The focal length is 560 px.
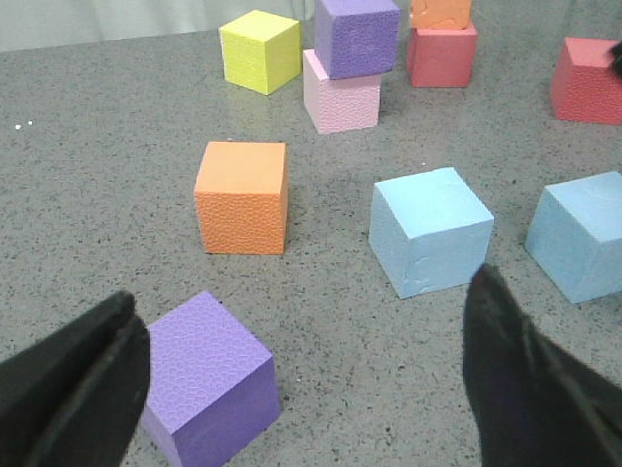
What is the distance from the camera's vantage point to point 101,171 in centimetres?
49.6

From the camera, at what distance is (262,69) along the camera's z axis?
57.3 cm

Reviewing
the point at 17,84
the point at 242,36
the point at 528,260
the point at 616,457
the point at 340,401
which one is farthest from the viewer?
the point at 17,84

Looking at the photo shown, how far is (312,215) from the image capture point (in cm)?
45.1

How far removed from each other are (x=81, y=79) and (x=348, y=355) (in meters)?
0.454

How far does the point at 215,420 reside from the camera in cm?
27.7

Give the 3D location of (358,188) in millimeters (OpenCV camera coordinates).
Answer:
(40, -39, 476)

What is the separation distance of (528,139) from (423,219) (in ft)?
0.753

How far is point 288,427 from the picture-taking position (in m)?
0.321

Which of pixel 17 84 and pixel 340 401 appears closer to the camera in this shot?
pixel 340 401

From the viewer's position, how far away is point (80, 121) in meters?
0.557

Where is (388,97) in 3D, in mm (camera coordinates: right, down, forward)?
(81, -143, 586)

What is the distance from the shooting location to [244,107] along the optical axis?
1.889 feet

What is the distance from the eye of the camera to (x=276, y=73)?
0.589m

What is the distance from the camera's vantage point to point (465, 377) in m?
0.111

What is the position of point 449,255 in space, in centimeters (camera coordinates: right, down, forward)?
(9.2, 1.5, 37.0)

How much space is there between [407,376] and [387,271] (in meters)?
0.082

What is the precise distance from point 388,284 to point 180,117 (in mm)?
292

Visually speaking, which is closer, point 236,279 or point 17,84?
point 236,279

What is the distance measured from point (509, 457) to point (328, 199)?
378 mm

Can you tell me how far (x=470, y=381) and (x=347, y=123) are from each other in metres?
0.447

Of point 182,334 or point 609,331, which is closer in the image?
point 182,334

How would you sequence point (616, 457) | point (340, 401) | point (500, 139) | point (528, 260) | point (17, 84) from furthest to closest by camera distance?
point (17, 84)
point (500, 139)
point (528, 260)
point (340, 401)
point (616, 457)
